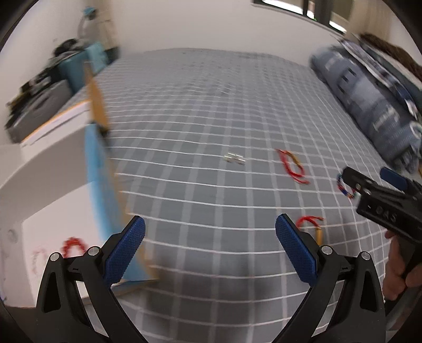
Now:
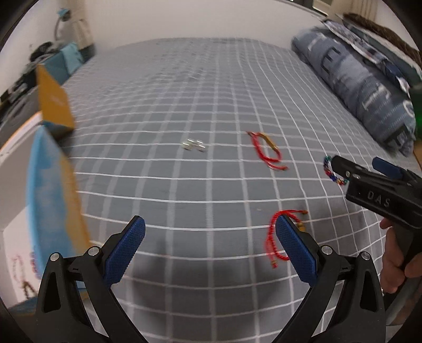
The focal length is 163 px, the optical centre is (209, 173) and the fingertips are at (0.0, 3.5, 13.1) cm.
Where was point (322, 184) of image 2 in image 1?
[336, 197]
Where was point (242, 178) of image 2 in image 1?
[275, 189]
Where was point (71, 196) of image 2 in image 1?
[116, 195]
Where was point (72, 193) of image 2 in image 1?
[116, 192]
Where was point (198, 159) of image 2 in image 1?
[238, 171]
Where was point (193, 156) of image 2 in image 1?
[234, 168]
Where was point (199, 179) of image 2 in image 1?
[241, 187]
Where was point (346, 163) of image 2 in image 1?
[356, 175]
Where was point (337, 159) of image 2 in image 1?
[348, 171]
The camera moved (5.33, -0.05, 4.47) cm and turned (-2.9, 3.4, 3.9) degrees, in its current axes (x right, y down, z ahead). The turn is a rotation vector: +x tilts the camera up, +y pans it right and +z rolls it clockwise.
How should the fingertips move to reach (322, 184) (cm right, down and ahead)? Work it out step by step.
In image 1: (336, 197)
Lens distortion: too large to triangulate
Depth ~ 23.6 cm
Right of the camera ~ 20.0 cm
Down from the camera ~ 2.0 cm
From the fingertips = (right, down, depth) - fingertips = (20.0, 2.0, 23.6) - (0.0, 3.5, 13.1) = (20.0, -1.5, 10.5) cm
Would the fingertips close on that exact spot? no
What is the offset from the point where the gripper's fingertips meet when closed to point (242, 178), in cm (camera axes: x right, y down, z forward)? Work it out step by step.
In image 1: (275, 189)
Lens distortion: too large to triangulate
Depth ~ 23.5 cm
Right of the camera = (x - centre x) * depth / focal length = (242 - 209) * 23.5 / 163 = 4.8 cm
Down from the camera = (y - centre y) * depth / focal length = (178 - 173) * 23.5 / 163 = 0.7 cm
From the fingertips = (right, down, depth) - fingertips = (4.8, 0.7, 23.5) - (0.0, 3.5, 13.1) = (4.8, -2.8, 10.4) cm
Would the fingertips close on that exact spot? no
